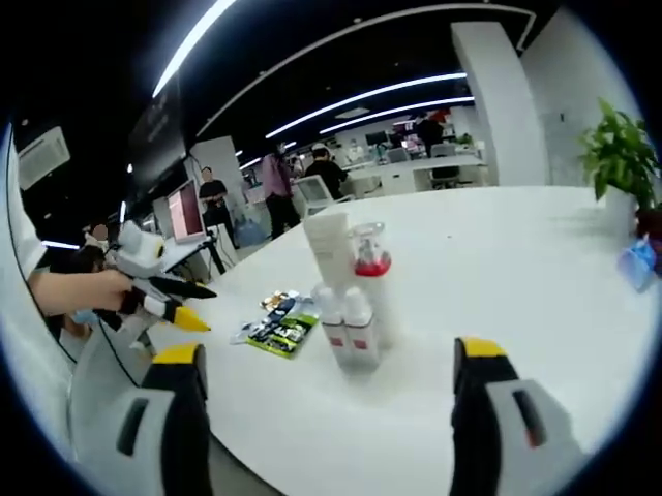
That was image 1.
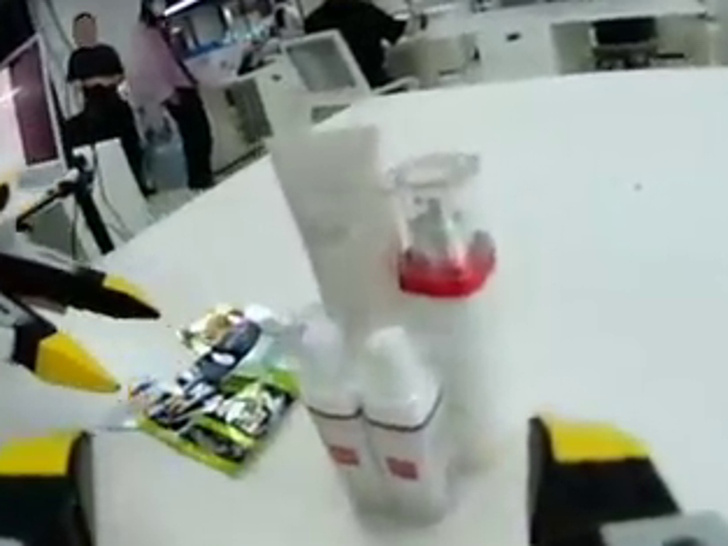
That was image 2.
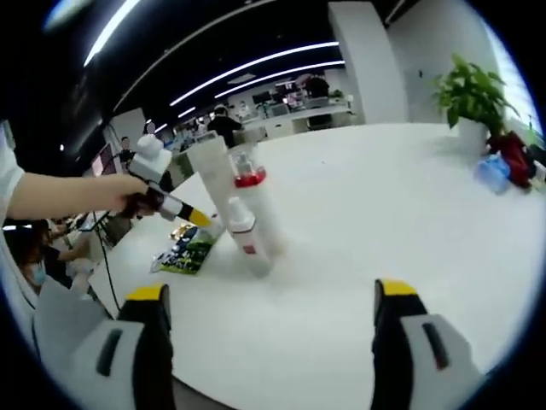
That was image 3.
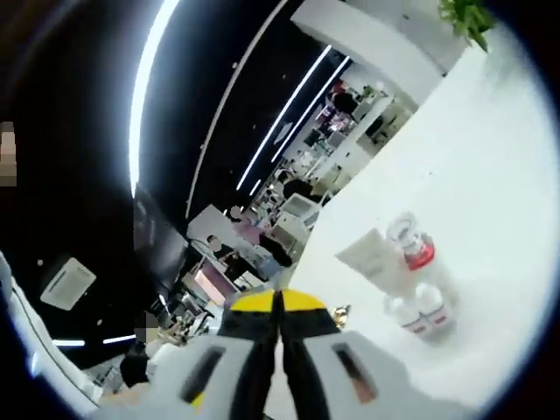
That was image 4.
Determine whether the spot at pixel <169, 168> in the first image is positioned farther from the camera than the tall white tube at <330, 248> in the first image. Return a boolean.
True
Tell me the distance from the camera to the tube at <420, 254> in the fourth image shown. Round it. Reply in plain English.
In camera coordinates, the tube at <420, 254> in the fourth image shown has a depth of 6 inches.
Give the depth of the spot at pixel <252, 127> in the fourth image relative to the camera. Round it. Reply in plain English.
The spot at pixel <252, 127> in the fourth image is at a depth of 154 inches.
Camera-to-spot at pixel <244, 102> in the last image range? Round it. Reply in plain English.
Along the camera's viewing axis, the spot at pixel <244, 102> in the last image is 119 inches out.
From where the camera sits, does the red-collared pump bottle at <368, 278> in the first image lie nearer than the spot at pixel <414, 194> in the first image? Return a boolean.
True
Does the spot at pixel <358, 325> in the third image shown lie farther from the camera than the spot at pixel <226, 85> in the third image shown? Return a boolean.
False
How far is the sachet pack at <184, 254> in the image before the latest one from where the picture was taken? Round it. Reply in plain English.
From the look of it, the sachet pack at <184, 254> in the image before the latest one is 13 inches from the camera.
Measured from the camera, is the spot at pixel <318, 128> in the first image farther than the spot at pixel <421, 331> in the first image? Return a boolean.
True
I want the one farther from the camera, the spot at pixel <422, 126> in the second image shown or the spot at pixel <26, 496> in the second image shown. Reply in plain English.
Of the spot at pixel <422, 126> in the second image shown and the spot at pixel <26, 496> in the second image shown, the more remote from the camera is the spot at pixel <422, 126> in the second image shown.
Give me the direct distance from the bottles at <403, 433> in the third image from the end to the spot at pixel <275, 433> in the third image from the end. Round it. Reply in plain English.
The distance from the bottles at <403, 433> in the third image from the end to the spot at pixel <275, 433> in the third image from the end is 6 inches.
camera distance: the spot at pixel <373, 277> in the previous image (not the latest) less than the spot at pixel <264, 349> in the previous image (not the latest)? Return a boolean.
False
